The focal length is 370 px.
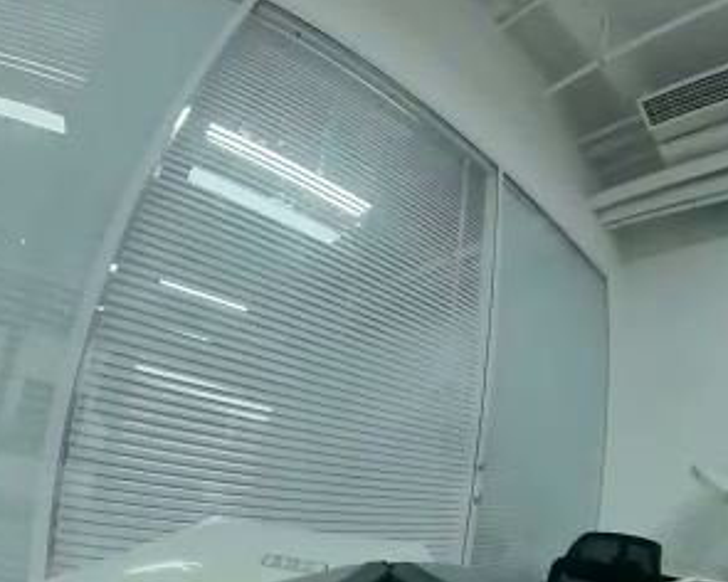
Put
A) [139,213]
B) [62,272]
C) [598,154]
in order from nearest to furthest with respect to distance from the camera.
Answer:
1. [62,272]
2. [139,213]
3. [598,154]

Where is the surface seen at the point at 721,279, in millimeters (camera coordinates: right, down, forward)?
(1910, -176, 1562)

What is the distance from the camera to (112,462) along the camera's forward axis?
54.6 cm

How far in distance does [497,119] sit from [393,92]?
58.9cm

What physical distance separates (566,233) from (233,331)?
1608 mm

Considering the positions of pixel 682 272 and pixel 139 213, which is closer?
pixel 139 213

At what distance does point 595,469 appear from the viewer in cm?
144.2

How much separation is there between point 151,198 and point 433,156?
897 millimetres

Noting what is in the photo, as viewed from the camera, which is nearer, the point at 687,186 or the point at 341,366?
the point at 341,366

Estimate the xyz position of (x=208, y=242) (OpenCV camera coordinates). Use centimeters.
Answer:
(-32.4, -10.9, 77.2)

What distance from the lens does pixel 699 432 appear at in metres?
1.29

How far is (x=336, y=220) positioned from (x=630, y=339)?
175.7 centimetres

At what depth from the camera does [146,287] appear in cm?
67.8

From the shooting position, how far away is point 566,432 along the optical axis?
133.7 centimetres

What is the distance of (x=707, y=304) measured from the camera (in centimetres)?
156.4

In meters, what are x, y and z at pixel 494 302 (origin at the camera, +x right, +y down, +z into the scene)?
(0.445, 0.027, 1.238)

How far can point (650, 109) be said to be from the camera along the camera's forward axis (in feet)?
5.01

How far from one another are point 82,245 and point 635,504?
2.23 m

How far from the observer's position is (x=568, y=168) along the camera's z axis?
6.376 ft

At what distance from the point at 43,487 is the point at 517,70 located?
2.50 meters

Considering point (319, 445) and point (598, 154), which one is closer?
point (319, 445)

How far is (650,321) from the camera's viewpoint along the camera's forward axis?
1.74m

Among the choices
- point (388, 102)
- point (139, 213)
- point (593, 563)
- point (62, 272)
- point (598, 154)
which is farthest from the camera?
point (598, 154)
